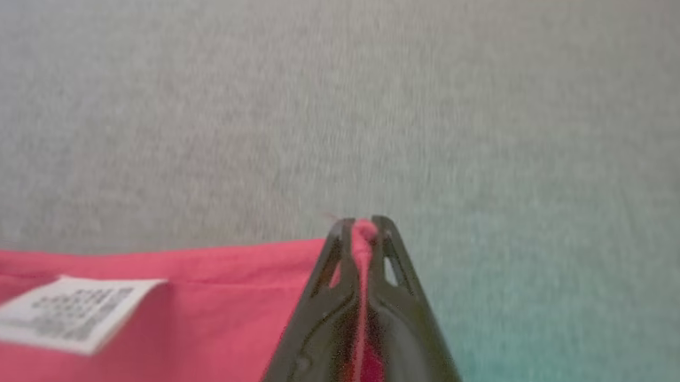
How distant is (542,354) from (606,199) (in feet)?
0.195

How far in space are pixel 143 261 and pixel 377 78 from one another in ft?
0.359

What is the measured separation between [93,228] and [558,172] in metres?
0.158

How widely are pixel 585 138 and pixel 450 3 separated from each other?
0.095 meters

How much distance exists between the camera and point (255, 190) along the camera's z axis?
5.90 inches

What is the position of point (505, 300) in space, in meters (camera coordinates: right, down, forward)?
(0.049, 0.032, 0.126)

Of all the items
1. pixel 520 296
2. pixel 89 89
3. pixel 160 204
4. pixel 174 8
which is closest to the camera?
pixel 520 296

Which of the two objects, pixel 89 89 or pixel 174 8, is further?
pixel 174 8

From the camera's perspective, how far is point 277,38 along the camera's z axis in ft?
0.642

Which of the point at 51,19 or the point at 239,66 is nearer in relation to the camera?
the point at 239,66

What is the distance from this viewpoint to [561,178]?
14.8 centimetres

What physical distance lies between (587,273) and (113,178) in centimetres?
15.9

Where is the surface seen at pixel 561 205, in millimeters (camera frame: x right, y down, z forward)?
(74, 5, 142)

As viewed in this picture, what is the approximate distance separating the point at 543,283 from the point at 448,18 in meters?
0.131

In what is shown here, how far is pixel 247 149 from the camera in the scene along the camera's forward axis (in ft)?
0.523

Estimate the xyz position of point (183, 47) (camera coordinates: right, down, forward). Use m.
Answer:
(-0.068, -0.063, 0.195)

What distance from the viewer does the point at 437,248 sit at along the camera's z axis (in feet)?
0.446

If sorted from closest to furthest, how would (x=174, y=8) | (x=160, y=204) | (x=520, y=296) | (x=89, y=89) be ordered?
(x=520, y=296) < (x=160, y=204) < (x=89, y=89) < (x=174, y=8)

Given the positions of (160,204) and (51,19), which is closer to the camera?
(160,204)

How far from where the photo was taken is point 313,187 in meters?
0.149

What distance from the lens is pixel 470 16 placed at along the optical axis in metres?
0.202

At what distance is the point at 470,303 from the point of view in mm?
127

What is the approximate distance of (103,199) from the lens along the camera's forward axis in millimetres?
151
